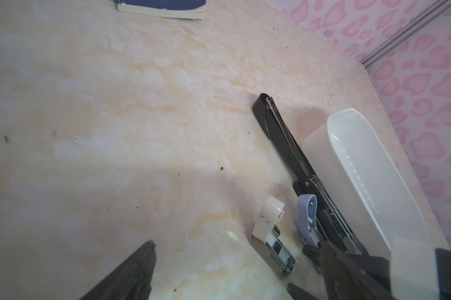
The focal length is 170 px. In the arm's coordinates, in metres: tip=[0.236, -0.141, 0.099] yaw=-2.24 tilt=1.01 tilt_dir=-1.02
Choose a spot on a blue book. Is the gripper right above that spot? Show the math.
Blue book: at (192, 12)
Where the gripper would land: (187, 249)
Offset right in the picture: about -0.036 m, ignoring height (the point only appears right of the landing spot because of the viewpoint)
Offset up in the picture: about 0.312 m
Picture right, in the arm's axes = (cos(yaw), sin(yaw)) = (cos(-2.24), sin(-2.24)) = (-0.620, -0.784)
Picture up, in the arm's axes = (-sin(yaw), cos(yaw)) = (0.784, -0.620)
Move = offset right * picture right + offset up * picture up = -0.036 * (-0.620, -0.784) + 0.312 * (0.784, -0.620) = (0.267, -0.165) m
Goal = tip + move = (0.236, -0.141) + (0.267, -0.165) = (0.503, -0.306) m
Length of the move = sqrt(0.267^2 + (-0.165)^2) = 0.314 m
Lined up (within 0.02 m)? 0.314 >= 0.02, so no
